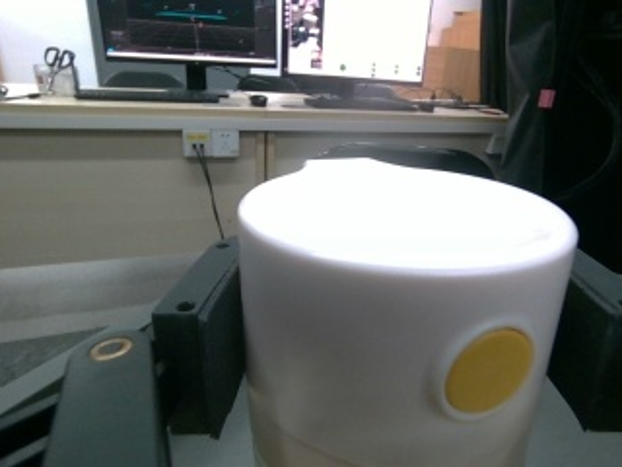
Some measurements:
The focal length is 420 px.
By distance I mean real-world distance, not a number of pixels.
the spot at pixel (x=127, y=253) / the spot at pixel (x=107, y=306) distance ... 24 cm
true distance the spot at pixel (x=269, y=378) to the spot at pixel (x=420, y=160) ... 87 cm
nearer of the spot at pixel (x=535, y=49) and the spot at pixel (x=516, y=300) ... The spot at pixel (x=516, y=300)
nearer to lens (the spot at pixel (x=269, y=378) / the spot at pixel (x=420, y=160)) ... The spot at pixel (x=269, y=378)
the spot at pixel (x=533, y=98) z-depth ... 130 cm
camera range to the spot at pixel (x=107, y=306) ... 156 cm
